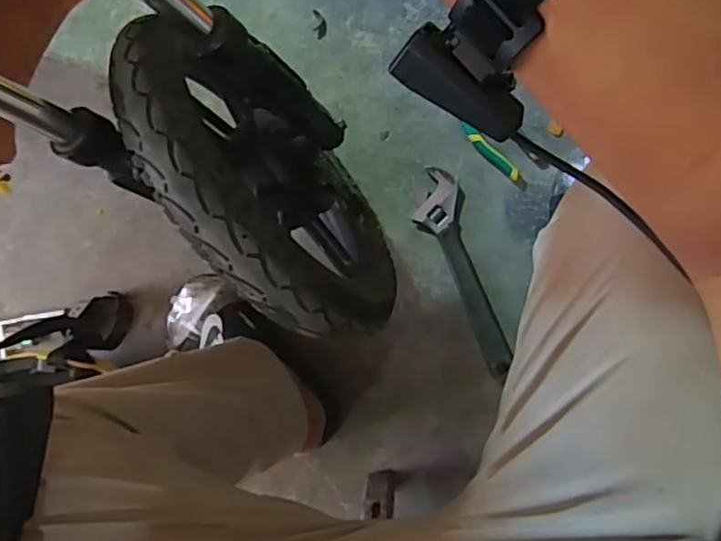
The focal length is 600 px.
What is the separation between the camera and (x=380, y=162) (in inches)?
33.10

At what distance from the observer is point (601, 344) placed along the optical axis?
331mm

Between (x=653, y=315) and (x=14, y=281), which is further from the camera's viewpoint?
(x=14, y=281)

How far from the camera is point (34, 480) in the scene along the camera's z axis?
0.370 meters

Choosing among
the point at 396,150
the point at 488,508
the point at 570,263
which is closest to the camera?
the point at 570,263

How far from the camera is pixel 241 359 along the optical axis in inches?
27.11

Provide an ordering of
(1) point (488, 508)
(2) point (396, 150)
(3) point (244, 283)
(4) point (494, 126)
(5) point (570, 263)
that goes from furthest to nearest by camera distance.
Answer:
(2) point (396, 150)
(3) point (244, 283)
(1) point (488, 508)
(5) point (570, 263)
(4) point (494, 126)

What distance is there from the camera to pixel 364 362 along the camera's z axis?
838 millimetres

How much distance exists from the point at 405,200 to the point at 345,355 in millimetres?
225

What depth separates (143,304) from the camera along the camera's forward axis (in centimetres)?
89.5

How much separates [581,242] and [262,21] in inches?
26.73

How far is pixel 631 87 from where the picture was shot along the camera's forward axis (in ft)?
0.718

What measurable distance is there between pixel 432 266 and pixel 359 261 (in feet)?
0.532

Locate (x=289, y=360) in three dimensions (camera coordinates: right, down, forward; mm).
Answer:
(-89, 111, 819)

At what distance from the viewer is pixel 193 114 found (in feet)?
1.529

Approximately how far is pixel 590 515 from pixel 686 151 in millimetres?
233

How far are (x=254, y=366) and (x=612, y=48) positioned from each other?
0.547 meters

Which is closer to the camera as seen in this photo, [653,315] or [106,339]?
[653,315]

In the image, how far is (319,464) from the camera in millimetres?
861

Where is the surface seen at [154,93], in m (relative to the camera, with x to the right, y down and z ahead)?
(-0.160, -0.141, 0.468)

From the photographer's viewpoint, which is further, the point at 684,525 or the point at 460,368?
the point at 460,368

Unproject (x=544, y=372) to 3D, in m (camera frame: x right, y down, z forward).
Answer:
(0.115, 0.061, 0.378)

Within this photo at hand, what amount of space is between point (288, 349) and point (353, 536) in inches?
14.56
